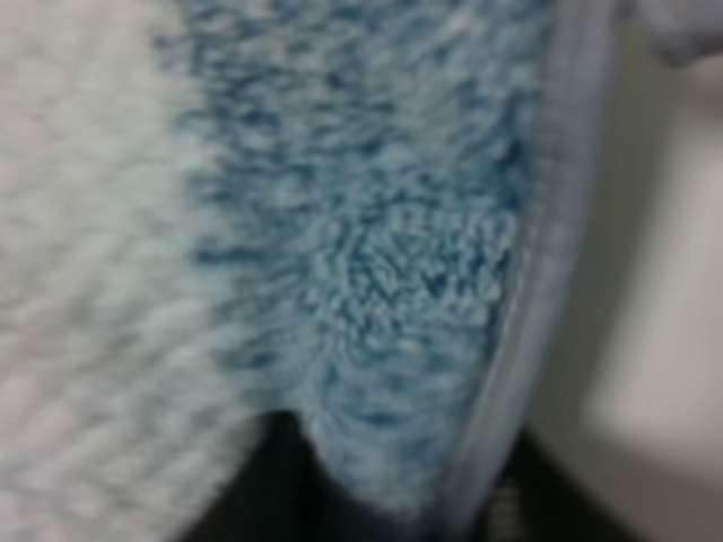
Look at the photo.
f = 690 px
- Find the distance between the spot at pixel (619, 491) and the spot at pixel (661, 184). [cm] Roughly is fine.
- 5 cm or so.
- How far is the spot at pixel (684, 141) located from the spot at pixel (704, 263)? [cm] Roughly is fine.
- The distance is about 2 cm.
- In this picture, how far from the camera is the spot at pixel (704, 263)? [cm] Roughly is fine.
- The depth is 10 cm.
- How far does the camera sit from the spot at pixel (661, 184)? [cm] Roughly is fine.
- Close to 10 cm.
